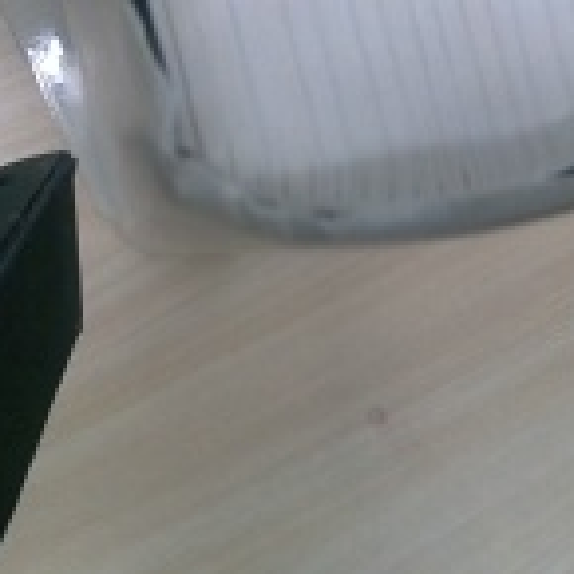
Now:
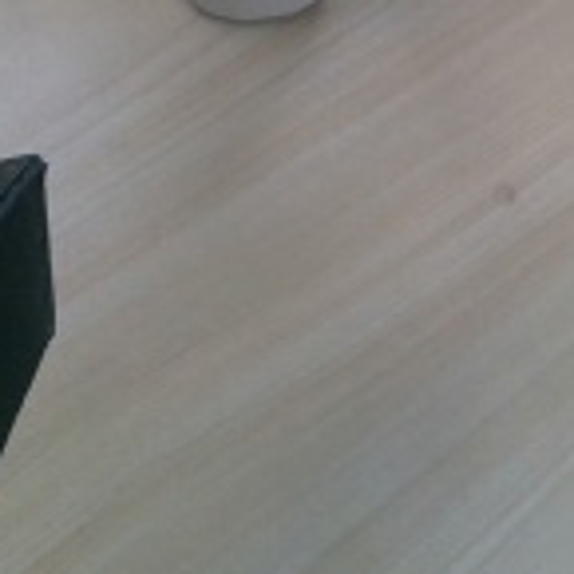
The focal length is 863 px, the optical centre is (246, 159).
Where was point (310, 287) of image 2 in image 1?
[191, 483]
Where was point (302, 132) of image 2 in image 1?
[204, 350]
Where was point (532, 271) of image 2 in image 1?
[390, 485]
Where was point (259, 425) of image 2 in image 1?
out of view
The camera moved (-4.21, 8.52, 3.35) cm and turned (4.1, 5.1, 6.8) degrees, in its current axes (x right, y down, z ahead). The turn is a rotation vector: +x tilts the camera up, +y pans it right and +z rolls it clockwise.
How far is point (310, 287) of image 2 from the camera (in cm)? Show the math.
In image 1: (191, 483)
Lens distortion: small
Corrected for the turn = (191, 483) rotated by (-4.1, -5.1, -6.8) degrees = (155, 567)
Parallax in y = 567 − 287 = 280 px
Pixels from centre = 567 − 159 = 408 px
Depth = (focal length × move down − pixels from centre × move ahead) / parallax = (863 × 8.52 − 408 × 3.35) / 280 = (7352.76 − 1366.8) / 280 = 5985.96 / 280 = 21.4 cm
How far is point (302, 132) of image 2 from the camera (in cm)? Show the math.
In image 1: (204, 350)
Lens distortion: small
Corrected for the turn = (204, 350) rotated by (-4.1, -5.1, -6.8) degrees = (152, 426)
Parallax in y = 426 − 132 = 294 px
Pixels from centre = 426 − 159 = 267 px
Depth = (focal length × move down − pixels from centre × move ahead) / parallax = (863 × 8.52 − 267 × 3.35) / 294 = (7352.76 − 894.45) / 294 = 6458.31 / 294 = 22.0 cm
